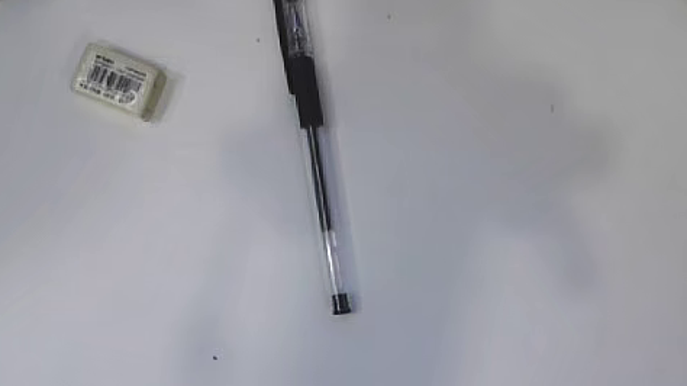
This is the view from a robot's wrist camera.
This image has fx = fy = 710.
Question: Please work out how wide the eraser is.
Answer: The real-world width of the eraser is close to 2.4 cm.

